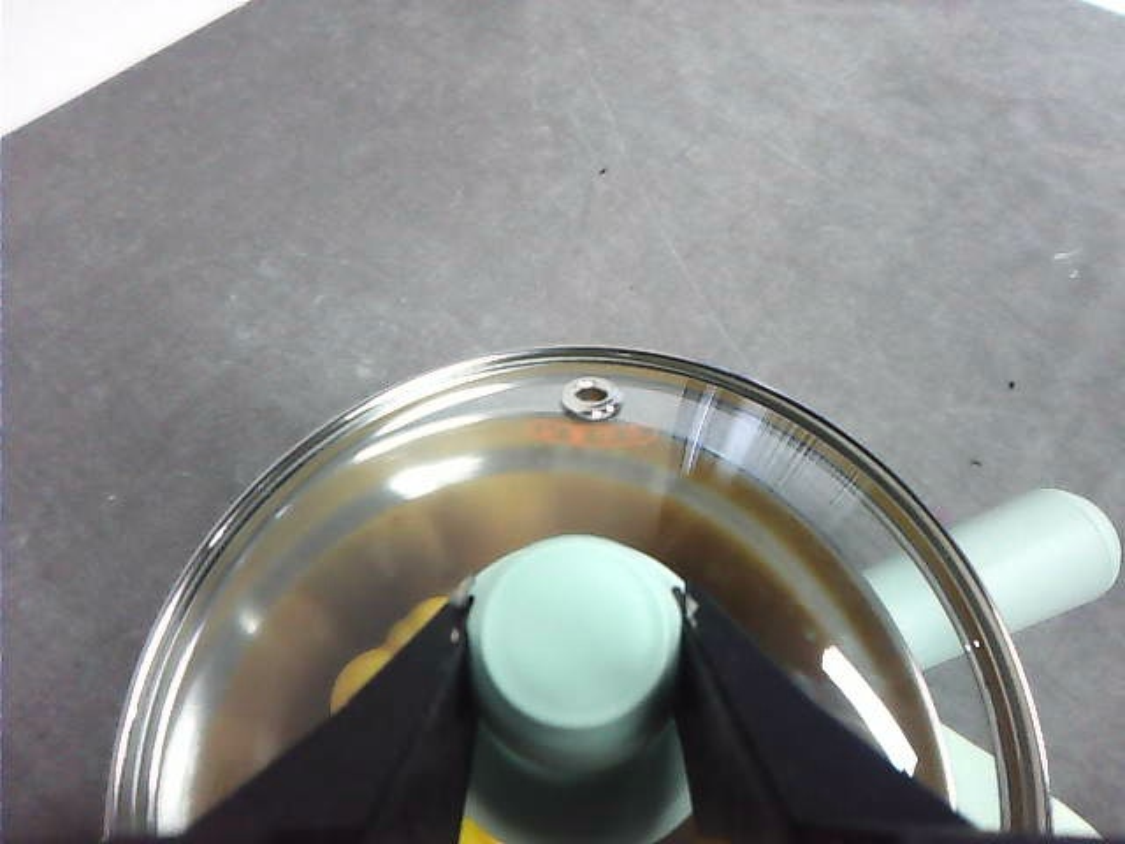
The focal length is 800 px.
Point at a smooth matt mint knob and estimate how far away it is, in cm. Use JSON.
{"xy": [575, 614], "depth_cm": 10.5}
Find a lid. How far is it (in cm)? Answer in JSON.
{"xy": [674, 461], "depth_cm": 17.1}
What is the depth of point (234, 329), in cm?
38.7
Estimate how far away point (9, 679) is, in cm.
29.3
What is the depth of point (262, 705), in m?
0.15
